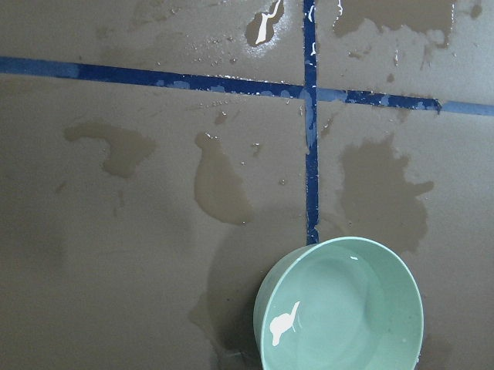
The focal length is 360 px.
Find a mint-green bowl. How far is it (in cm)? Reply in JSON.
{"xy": [338, 306], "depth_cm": 26.3}
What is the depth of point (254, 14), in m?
0.255
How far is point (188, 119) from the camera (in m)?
0.239
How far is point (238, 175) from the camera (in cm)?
24.9
